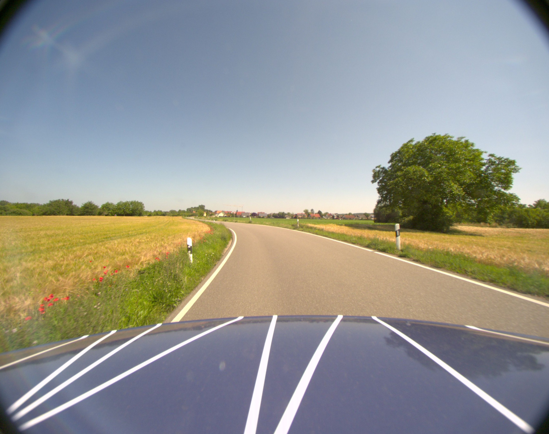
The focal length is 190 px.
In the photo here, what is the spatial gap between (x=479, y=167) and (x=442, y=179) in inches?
257

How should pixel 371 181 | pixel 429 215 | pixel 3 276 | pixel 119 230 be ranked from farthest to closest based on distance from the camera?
pixel 371 181, pixel 429 215, pixel 119 230, pixel 3 276

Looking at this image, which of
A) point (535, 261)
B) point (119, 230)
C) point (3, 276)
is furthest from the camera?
point (119, 230)

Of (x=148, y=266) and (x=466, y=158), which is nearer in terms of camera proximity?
(x=148, y=266)

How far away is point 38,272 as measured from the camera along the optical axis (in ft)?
20.0

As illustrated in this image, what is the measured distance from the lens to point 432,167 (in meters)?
24.9

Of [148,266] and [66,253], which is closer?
[148,266]

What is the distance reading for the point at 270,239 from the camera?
42.8 feet

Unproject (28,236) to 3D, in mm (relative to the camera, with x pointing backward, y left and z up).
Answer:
(-14819, 18968, -1335)

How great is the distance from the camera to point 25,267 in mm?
6333

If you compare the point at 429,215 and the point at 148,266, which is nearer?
the point at 148,266

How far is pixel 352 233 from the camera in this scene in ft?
65.5

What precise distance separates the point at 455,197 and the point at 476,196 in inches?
119

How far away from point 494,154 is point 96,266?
40700 millimetres

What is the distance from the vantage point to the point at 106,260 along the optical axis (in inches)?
302

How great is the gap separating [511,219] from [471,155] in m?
30.9

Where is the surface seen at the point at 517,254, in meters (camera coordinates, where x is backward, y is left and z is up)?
(-9.98, -12.51, -1.83)

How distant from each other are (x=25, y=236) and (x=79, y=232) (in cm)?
356

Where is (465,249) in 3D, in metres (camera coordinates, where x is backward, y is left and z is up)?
(-10.85, -10.67, -1.68)

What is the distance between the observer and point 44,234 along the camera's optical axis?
632 inches

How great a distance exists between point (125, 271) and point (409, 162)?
34.1m

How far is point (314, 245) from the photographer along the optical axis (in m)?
10.1

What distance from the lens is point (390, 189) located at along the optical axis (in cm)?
3139
